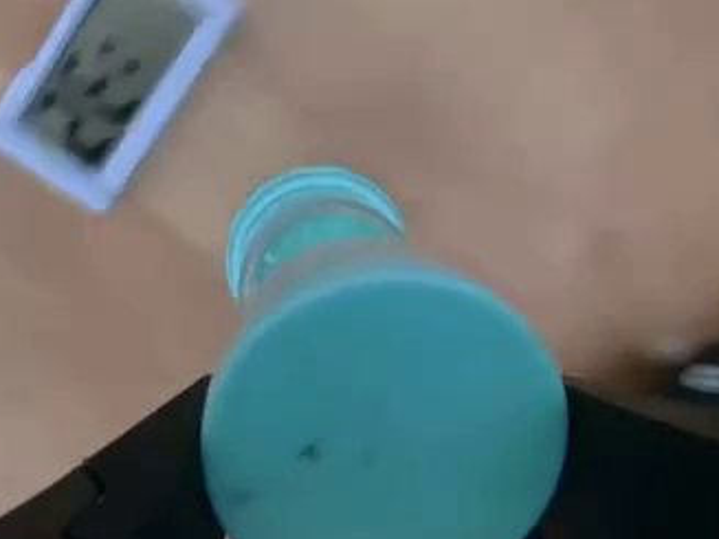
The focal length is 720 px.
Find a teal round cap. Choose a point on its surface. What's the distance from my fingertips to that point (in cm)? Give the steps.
Where the fingertips would meet: pixel (383, 408), depth ≈ 10.9 cm
Teal round cap: pixel (383, 438), depth ≈ 8.2 cm
Forward = object depth − fingertip depth = 8.2 − 10.9 = -2.7 cm
Right of the fingertips ≈ -0.3 cm
Down from the fingertips ≈ -0.1 cm
Distance = √(forward² + right² + down²) = √((-2.7)² + (-0.3)² + (-0.1)²) = 2.7 cm
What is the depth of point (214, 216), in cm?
19.6
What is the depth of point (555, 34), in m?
0.190
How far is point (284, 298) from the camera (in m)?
0.081
